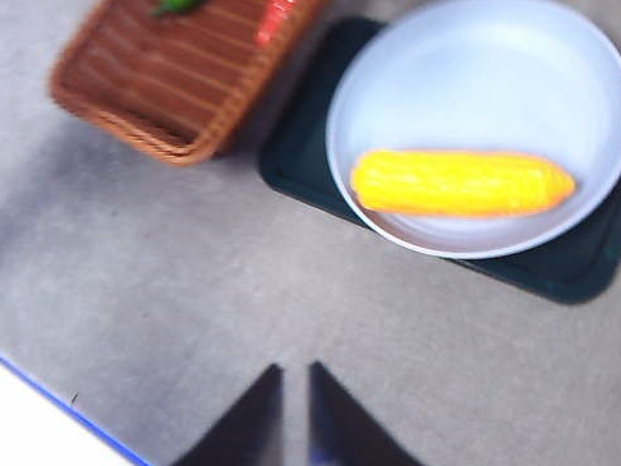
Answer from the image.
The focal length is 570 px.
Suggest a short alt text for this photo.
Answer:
Toy food and containers on a grey surface
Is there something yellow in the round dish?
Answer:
Yes, a yellow ear of corn is lying in the round dish.
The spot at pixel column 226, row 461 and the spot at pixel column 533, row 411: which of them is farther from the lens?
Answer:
It would be the spot at pixel column 533, row 411.
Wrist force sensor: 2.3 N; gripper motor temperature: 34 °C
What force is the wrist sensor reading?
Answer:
The wrist force sensor reads 2.3 N.
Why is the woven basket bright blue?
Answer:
The woven basket isn't blue; it's brown.
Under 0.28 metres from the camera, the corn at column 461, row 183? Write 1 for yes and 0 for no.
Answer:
0
